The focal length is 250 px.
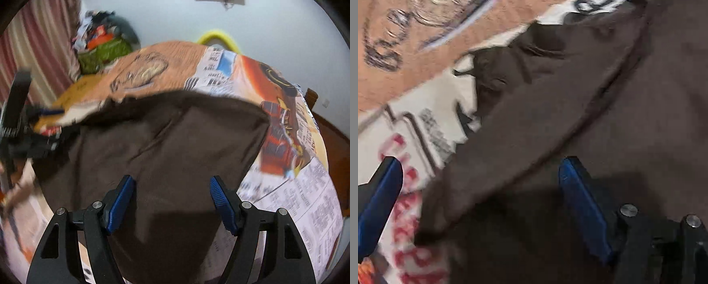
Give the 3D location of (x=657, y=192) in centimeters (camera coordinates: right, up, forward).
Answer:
(6.3, -2.7, 11.1)

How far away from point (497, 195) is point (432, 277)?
0.228 feet

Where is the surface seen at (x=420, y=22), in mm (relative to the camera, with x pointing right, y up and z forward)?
(-145, 156, 271)

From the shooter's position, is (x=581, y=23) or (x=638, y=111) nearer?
(x=638, y=111)

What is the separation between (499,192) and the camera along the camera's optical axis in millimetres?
135

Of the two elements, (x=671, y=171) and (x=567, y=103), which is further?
(x=567, y=103)

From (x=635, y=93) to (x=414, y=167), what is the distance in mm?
185

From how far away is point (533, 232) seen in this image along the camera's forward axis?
4.85 inches

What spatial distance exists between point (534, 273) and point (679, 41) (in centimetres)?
17.3

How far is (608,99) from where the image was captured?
0.143 m

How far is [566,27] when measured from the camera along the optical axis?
172 millimetres

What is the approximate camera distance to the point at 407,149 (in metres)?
0.214

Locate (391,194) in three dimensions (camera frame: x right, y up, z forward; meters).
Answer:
(-0.057, -0.024, 0.089)

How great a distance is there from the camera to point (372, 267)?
14.1 cm

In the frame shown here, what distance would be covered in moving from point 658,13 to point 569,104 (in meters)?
0.116

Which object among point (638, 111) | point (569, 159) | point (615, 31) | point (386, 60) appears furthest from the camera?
point (386, 60)

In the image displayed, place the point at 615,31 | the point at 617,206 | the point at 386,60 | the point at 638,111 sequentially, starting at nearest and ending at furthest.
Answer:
the point at 617,206, the point at 638,111, the point at 615,31, the point at 386,60

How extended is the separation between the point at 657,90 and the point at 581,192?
84mm

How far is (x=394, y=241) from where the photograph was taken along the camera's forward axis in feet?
0.512

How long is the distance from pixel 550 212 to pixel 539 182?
17mm

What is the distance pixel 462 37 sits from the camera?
0.249 metres

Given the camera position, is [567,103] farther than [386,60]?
No

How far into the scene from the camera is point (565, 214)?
124 millimetres
